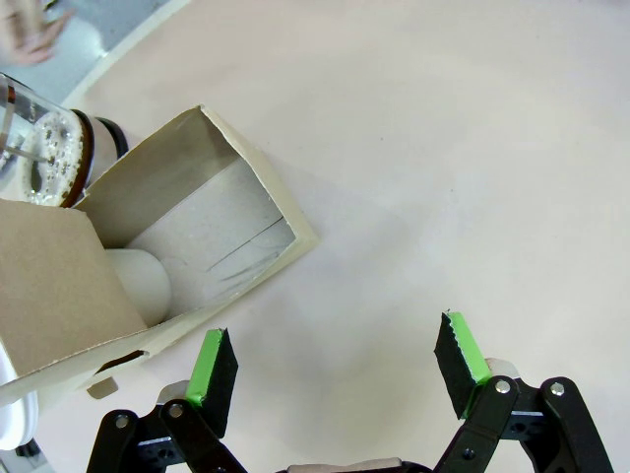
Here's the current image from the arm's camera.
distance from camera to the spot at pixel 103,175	0.167 meters
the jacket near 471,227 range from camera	not in view
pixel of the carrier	188,218
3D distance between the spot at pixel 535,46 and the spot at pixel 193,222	0.311 meters
